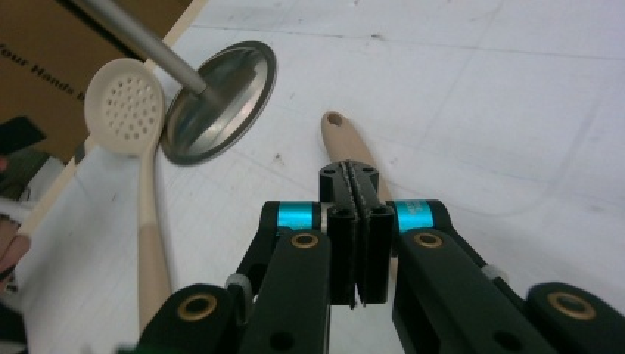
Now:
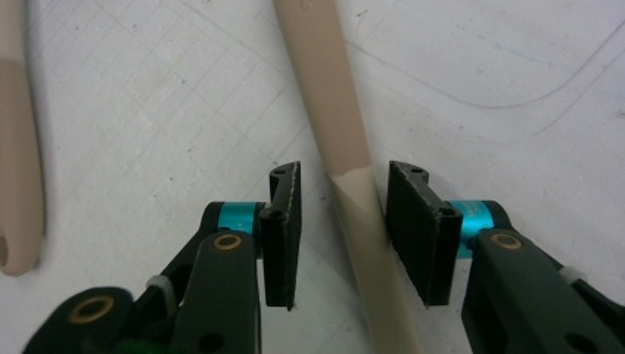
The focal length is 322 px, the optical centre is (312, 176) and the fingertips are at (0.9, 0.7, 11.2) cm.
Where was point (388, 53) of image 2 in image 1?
[418, 186]
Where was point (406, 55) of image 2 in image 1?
[430, 186]
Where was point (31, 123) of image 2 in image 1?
[164, 267]
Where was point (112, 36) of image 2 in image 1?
[217, 196]
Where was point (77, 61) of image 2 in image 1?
[192, 217]
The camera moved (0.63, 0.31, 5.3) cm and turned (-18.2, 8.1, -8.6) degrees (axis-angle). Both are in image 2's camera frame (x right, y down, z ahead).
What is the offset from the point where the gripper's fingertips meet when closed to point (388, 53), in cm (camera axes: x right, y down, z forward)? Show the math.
In image 1: (418, 186)
Lens distortion: small
With the camera's turn undone = (418, 186) rotated by (18.2, -8.1, 8.6) degrees = (377, 96)
Disparity in y = 96 − 53 = 43 px
Pixels from centre = 96 − 176 = -80 px
Depth = (focal length × move down − pixels from centre × move ahead) ÷ disparity = (322 × 0.31 − (-80) × 5.3) ÷ 43 = (99.82 − (-424)) ÷ 43 = 523.82 ÷ 43 = 12.2 cm
Right of the camera = (x − centre x) × depth ÷ focal length = (388 − 312) × 12.2 ÷ 322 = 2.9 cm
Down from the camera = (y − centre y) × depth ÷ focal length = (53 − 176) × 12.2 ÷ 322 = -4.7 cm
From the fingertips = (right, down, depth) − fingertips = (2.9, -4.7, 12.2) − (0.9, 0.7, 11.2) = (2.0, -5.4, 1.0) cm
Between the fingers? no
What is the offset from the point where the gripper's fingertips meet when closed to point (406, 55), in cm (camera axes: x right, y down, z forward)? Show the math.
In image 1: (430, 186)
Lens distortion: small
With the camera's turn undone = (430, 186) rotated by (18.2, -8.1, 8.6) degrees = (388, 98)
Disparity in y = 98 − 55 = 43 px
Pixels from centre = 98 − 176 = -78 px
Depth = (focal length × move down − pixels from centre × move ahead) ÷ disparity = (322 × 0.31 − (-78) × 5.3) ÷ 43 = (99.82 − (-413.4)) ÷ 43 = 513.22 ÷ 43 = 11.9 cm
Right of the camera = (x − centre x) × depth ÷ focal length = (406 − 312) × 11.9 ÷ 322 = 3.5 cm
Down from the camera = (y − centre y) × depth ÷ focal length = (55 − 176) × 11.9 ÷ 322 = -4.5 cm
From the fingertips = (right, down, depth) − fingertips = (3.5, -4.5, 11.9) − (0.9, 0.7, 11.2) = (2.6, -5.2, 0.7) cm
Between the fingers? no
